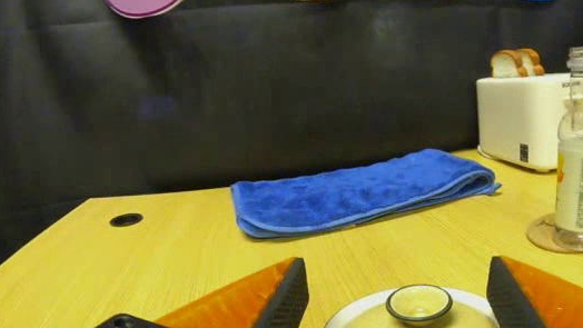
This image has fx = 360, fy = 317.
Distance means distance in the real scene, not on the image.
the spot at pixel column 116, row 9 / the spot at pixel column 127, row 217 distance - 15 in
the spot at pixel column 347, row 75 camera depth - 22 in
the spot at pixel column 127, row 217 minus the spot at pixel column 268, row 307 depth - 16 in
the spot at pixel column 503, row 71 depth - 19 in
depth of the spot at pixel column 116, row 9 - 21 in
the spot at pixel column 249, row 161 z-depth - 24 in
est. distance the spot at pixel column 249, row 161 to the spot at pixel column 268, row 307 - 20 in
